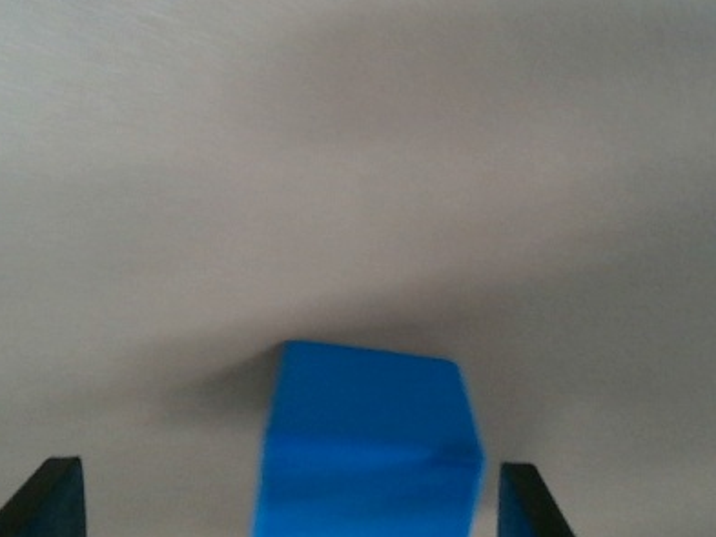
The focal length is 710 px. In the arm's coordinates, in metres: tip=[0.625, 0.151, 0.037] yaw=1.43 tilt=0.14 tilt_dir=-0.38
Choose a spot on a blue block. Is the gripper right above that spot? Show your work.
Blue block: pixel (365, 486)
Going straight down, the gripper lands at: (298, 479)
Gap right in the image ≈ 0.016 m
Gap up in the image ≈ 0.002 m
Image right, in the arm's axes = (cos(yaw), sin(yaw)) = (cos(1.43), sin(1.43)) = (0.140, 0.990)
Image up, in the arm's axes = (-sin(yaw), cos(yaw)) = (-0.990, 0.140)
Move = gap right * image right + gap up * image up = 0.016 * (0.140, 0.990) + 0.002 * (-0.990, 0.140) = (0.000, 0.016) m
Target = tip + move = (0.625, 0.151) + (0.000, 0.016) = (0.625, 0.167) m
Distance to move = sqrt(0.000^2 + 0.016^2) = 0.016 m
Lined up (within 0.02 m)? 0.016 < 0.02, so yes
